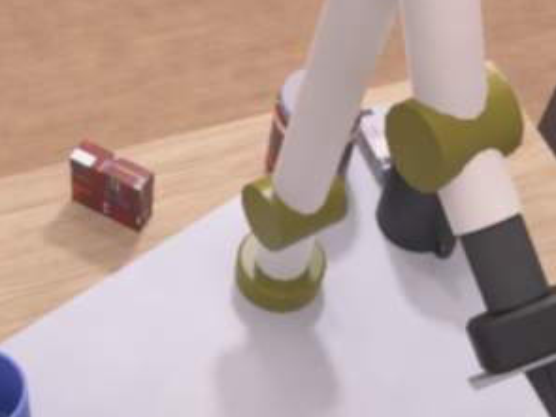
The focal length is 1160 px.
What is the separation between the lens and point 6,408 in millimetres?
1032

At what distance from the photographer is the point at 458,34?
2.490 feet

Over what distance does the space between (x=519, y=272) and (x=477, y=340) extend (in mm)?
56

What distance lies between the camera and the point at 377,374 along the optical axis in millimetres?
1112

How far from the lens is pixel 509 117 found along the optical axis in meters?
0.809

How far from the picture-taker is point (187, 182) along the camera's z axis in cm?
122.2

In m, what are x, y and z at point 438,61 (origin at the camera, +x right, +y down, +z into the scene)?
(0.105, -0.096, 0.769)

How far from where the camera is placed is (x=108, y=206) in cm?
116.7

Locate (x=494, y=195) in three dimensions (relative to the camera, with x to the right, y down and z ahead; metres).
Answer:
(0.150, -0.009, 0.804)

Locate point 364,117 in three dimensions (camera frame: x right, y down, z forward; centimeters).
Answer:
(9.4, -9.8, 126.4)

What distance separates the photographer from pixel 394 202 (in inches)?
45.82

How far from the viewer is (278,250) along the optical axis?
104.5 cm

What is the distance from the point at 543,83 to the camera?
7.533 ft
